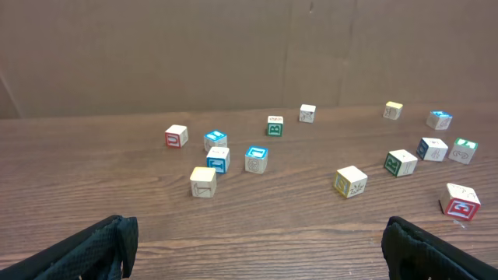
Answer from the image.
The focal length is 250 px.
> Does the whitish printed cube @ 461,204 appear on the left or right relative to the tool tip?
right
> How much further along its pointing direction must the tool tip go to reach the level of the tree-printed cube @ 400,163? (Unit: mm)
around 260mm
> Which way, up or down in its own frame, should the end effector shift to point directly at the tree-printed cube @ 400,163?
down
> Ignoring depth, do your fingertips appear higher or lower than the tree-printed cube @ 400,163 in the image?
lower
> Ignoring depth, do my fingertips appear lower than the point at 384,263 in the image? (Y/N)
N
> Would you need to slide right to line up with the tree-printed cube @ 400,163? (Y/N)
Y
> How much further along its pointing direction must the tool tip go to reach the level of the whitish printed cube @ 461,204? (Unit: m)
around 0.177m
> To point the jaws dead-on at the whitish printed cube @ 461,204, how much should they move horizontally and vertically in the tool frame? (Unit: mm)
right 266mm / down 139mm
